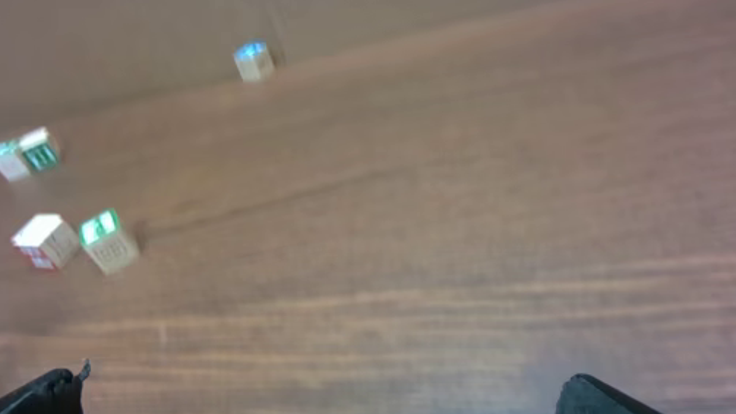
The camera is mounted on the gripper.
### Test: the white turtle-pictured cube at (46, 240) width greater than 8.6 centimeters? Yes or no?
No

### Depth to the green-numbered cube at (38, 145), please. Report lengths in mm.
522 millimeters

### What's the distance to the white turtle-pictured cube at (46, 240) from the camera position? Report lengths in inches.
14.4 inches

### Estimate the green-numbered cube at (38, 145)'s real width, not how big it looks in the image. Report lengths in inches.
1.5 inches

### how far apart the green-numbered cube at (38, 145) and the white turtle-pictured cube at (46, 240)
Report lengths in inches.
8.4 inches

